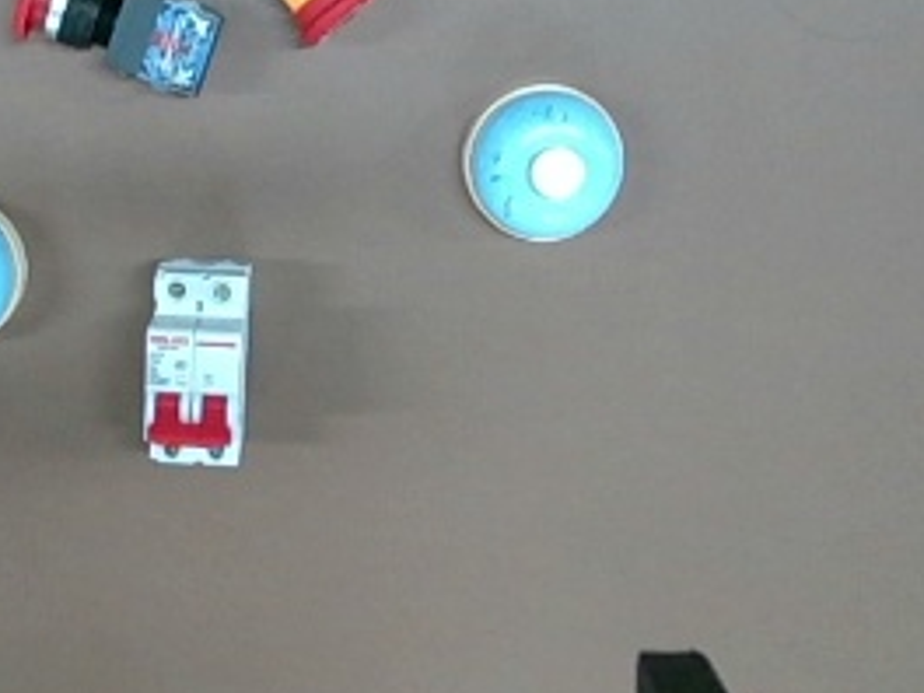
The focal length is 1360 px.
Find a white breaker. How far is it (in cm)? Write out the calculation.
Position in the image: (197, 337)
Endpoints: (191, 464), (201, 261)
Span in pixels = √((201 - 191)² + (464 - 261)²) = 203 px
Real span ≈ 7.8 cm
Distance from the camera = focal length · real span / span in pixels = 1360 · 7.8 / 203 = 52.3 cm
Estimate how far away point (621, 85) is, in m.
0.555
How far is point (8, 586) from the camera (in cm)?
58.4
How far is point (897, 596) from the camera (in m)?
0.586
